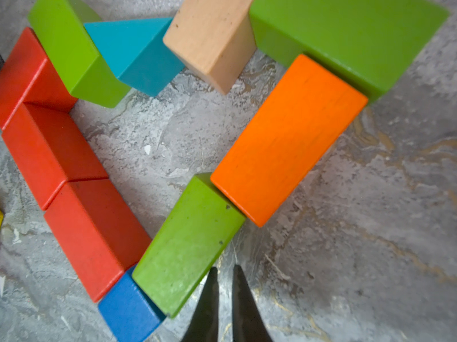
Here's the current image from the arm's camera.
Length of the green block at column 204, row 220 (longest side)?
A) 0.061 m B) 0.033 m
A
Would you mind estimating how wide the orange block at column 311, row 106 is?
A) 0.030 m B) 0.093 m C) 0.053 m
A
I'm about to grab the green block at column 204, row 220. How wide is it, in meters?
0.029 m
